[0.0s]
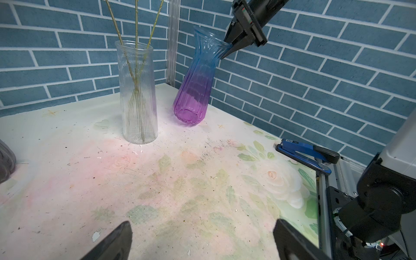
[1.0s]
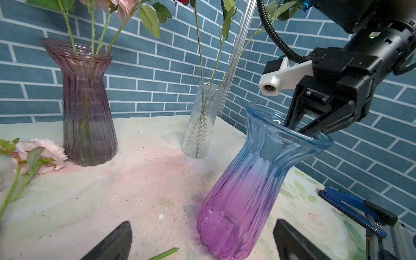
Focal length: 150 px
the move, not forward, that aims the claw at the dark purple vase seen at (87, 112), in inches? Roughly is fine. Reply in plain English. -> Needs 9 in to the left and 0 in up to point at the dark purple vase seen at (87, 112).
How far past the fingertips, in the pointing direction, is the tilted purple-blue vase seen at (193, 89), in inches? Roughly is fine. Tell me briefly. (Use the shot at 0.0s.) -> Around 14 in to go.
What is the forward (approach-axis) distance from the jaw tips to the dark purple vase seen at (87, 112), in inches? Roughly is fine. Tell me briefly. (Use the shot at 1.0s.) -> The dark purple vase seen at (87, 112) is 9 in ahead.
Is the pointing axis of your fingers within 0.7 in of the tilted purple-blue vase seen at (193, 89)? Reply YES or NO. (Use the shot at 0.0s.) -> NO
